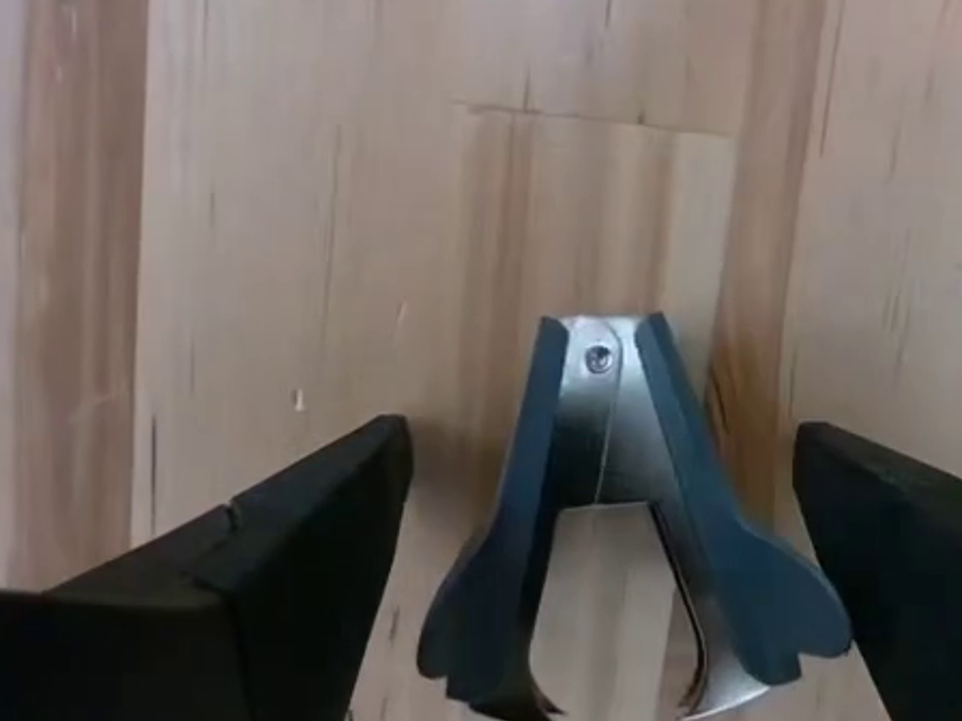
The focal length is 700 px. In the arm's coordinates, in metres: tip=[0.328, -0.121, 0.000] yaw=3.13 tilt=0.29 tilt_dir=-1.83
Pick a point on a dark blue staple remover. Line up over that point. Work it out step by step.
Dark blue staple remover: at (711, 533)
Spot straight below the gripper: (604, 466)
Offset right in the picture: about 0.009 m
Offset up in the picture: about -0.003 m
Picture right, in the arm's axes = (cos(yaw), sin(yaw)) = (cos(3.13), sin(3.13)) = (-1.000, 0.012)
Picture up, in the arm's axes = (-sin(yaw), cos(yaw)) = (-0.012, -1.000)
Move = offset right * picture right + offset up * picture up = 0.009 * (-1.000, 0.012) + (-0.003) * (-0.012, -1.000) = (-0.009, 0.003) m
Target = tip + move = (0.328, -0.121) + (-0.009, 0.003) = (0.319, -0.118) m
Distance to move = sqrt((-0.009)^2 + 0.003^2) = 0.009 m
Lined up before the move (within 0.02 m)? 0.009 < 0.02, so yes
